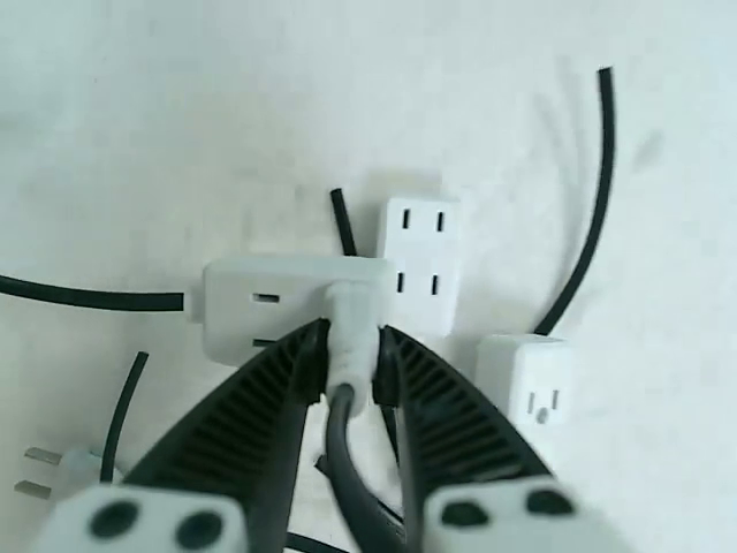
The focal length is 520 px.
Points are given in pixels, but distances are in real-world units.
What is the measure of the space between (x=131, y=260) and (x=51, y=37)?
0.10m

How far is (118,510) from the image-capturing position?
73mm

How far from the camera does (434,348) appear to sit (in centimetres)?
20.4

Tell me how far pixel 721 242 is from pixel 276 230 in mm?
174

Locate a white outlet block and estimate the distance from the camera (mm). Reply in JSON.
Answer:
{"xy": [266, 307], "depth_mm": 146}

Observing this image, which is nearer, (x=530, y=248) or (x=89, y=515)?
(x=89, y=515)

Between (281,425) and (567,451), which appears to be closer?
(281,425)

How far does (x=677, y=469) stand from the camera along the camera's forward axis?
20.2 cm

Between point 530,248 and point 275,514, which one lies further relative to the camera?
point 530,248

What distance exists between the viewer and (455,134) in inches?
8.12

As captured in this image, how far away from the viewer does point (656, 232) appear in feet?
0.67

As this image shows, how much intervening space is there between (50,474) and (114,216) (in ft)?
0.34

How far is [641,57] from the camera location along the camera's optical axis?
20.6 centimetres

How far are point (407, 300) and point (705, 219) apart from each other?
0.12 meters

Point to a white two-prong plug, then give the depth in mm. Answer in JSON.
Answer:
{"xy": [351, 328], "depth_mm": 126}

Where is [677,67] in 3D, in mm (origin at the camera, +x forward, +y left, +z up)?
(206, -124, 79)

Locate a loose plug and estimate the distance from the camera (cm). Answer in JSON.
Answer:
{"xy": [76, 470], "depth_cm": 19.8}

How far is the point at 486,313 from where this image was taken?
0.670ft

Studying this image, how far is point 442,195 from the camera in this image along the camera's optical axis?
0.675ft

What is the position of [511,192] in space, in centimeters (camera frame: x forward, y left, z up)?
(20.5, -5.9, 3.0)
